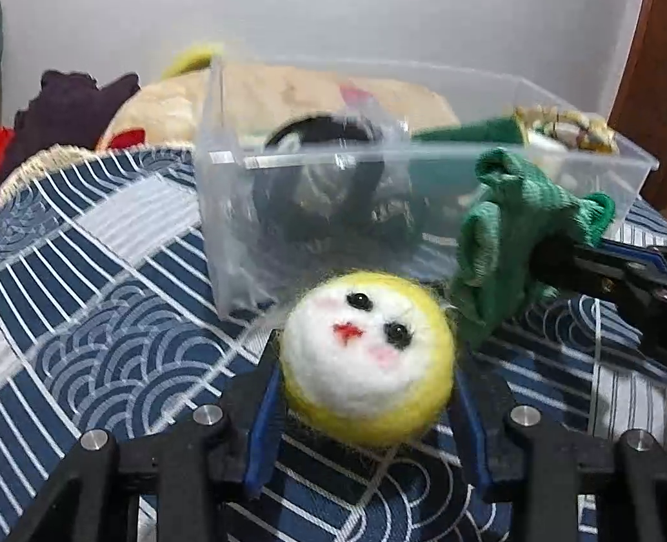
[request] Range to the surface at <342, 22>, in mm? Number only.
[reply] 1303
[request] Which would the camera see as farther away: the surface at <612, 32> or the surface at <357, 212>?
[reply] surface at <612, 32>
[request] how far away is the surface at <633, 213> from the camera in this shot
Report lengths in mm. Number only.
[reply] 246
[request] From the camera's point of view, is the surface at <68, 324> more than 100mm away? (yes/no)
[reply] Yes
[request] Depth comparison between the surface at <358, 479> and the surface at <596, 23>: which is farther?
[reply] surface at <596, 23>
